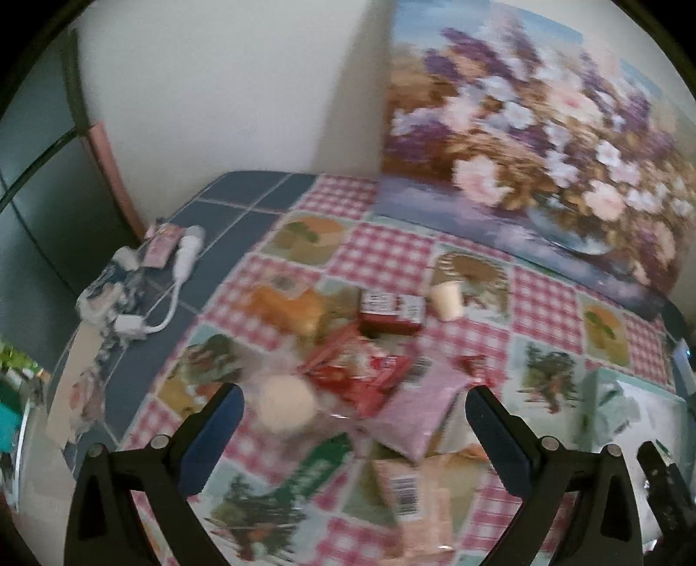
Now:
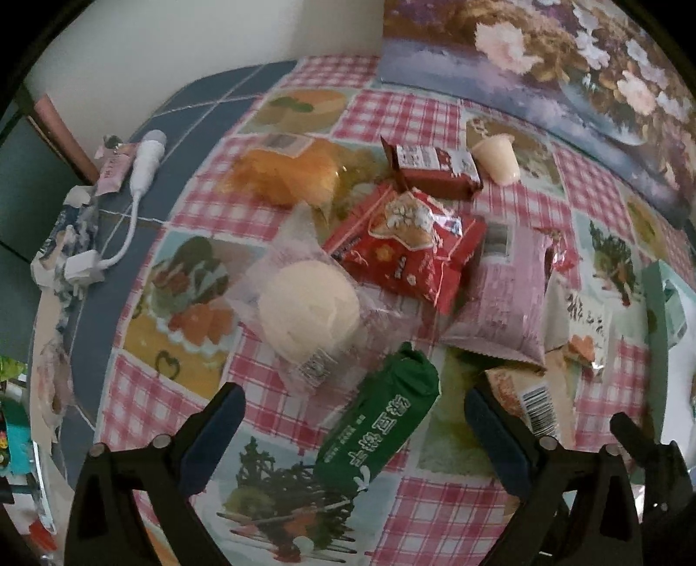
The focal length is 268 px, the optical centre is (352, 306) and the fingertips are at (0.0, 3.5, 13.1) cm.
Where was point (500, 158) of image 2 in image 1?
[445, 301]
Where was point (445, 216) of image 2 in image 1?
[382, 355]
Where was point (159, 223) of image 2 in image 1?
[194, 313]
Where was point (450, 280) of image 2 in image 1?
[375, 398]
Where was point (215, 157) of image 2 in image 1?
[241, 270]
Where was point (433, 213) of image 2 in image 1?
[370, 355]
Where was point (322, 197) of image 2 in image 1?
[306, 332]
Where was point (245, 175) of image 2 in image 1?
[257, 302]
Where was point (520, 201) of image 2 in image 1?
[459, 333]
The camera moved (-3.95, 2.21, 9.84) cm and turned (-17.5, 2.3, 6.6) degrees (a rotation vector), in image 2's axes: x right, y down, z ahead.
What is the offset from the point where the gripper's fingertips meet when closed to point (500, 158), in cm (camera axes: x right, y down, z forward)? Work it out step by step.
In image 1: (445, 301)
Lens distortion: too large to triangulate
Estimated depth ≈ 17.5 cm
Right of the camera ≈ 12.6 cm
Down from the camera ≈ -12.4 cm
From the fingertips = (right, down, depth) - fingertips = (12.6, -12.4, 17.5) - (0.0, 3.5, 13.1) = (12.6, -15.9, 4.4) cm
Between the fingers? no
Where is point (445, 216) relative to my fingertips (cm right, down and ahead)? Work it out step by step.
In image 1: (382, 355)
Lens distortion: too large to triangulate
Estimated depth ≈ 14.3 cm
Right of the camera ≈ 5.5 cm
Down from the camera ≈ -5.2 cm
From the fingertips = (right, down, depth) - fingertips = (5.5, -5.2, 14.3) - (0.0, 3.5, 13.1) = (5.5, -8.7, 1.2) cm
Between the fingers? no
